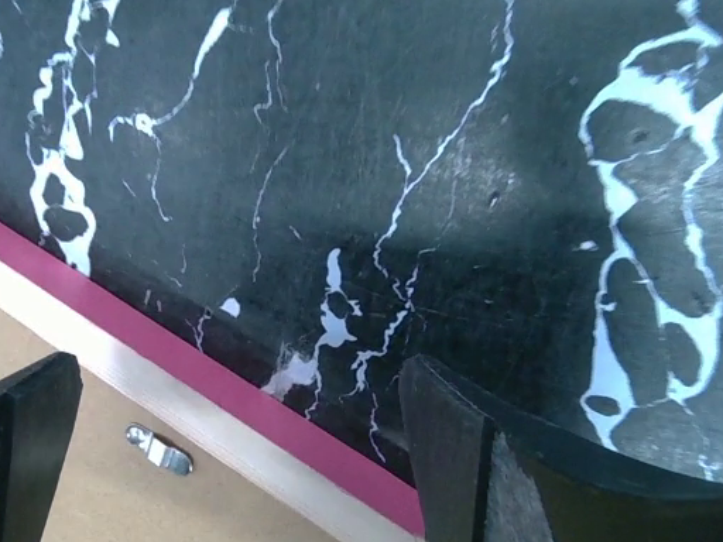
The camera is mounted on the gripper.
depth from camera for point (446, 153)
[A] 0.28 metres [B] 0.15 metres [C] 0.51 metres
B
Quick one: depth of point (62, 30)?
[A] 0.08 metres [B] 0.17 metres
B
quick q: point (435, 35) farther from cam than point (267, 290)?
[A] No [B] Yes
A
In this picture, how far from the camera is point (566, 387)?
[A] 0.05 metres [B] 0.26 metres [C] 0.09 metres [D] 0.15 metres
D
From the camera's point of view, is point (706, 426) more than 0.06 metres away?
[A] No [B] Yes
B
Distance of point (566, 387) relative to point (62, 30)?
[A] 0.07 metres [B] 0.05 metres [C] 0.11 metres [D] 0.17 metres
D
